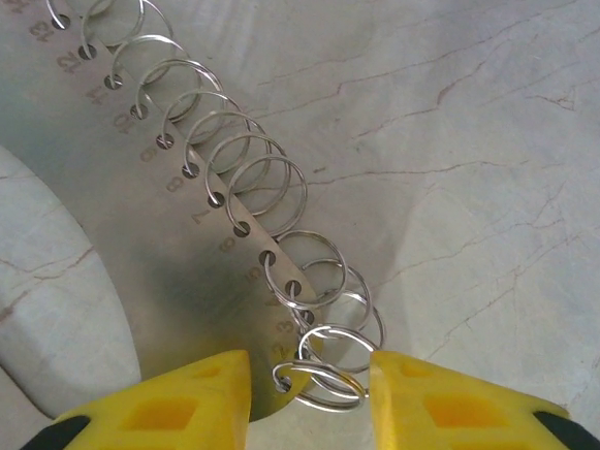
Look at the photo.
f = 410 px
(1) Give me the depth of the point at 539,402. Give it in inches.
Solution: 2.6 inches
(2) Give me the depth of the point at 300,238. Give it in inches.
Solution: 4.5 inches
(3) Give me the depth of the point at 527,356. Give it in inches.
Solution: 4.9 inches
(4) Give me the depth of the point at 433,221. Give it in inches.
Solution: 4.9 inches
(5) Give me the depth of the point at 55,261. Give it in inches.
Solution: 3.8 inches
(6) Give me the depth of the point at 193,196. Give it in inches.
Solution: 4.2 inches
